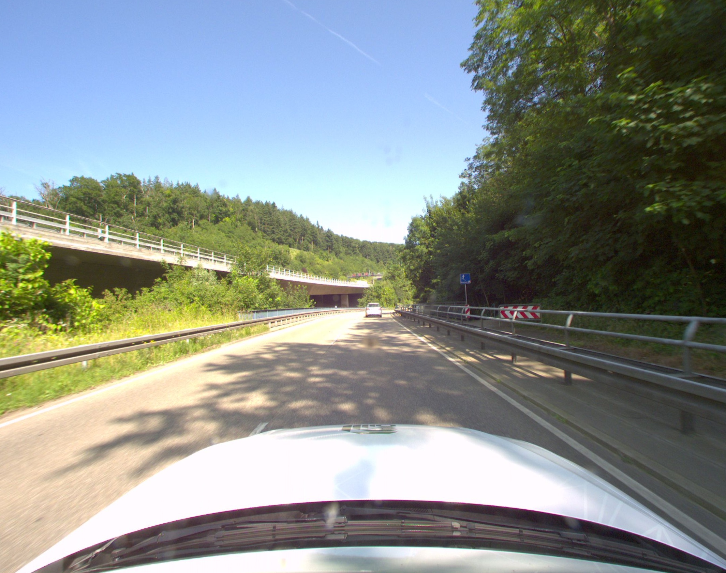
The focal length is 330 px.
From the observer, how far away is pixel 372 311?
111 feet

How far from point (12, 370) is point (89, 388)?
1.10 m

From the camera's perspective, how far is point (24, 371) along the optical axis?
534 centimetres

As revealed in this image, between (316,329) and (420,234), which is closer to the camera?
(316,329)

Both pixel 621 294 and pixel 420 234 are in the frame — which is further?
pixel 420 234

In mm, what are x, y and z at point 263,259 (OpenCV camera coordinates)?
(-8455, -2264, 28126)

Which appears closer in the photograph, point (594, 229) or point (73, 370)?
point (73, 370)

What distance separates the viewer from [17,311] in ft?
29.9

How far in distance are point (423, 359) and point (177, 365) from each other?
619cm

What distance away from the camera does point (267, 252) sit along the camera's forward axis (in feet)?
91.5

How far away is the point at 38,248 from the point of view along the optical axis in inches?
364

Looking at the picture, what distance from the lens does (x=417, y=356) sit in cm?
901

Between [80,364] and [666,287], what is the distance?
1300 cm

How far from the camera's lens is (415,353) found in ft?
31.4

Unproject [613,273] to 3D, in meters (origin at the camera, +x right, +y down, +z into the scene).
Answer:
(7.72, -0.39, 10.16)

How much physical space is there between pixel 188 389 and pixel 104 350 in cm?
262

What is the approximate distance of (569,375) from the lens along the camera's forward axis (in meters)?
5.38

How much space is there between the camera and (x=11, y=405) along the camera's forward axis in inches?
186

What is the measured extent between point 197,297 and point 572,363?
59.7 feet

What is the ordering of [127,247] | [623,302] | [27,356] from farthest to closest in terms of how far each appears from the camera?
[127,247]
[623,302]
[27,356]

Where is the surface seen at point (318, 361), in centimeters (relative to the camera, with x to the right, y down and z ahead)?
(-115, 192, 845)

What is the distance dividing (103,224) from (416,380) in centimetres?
2074

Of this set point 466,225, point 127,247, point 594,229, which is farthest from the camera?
point 466,225
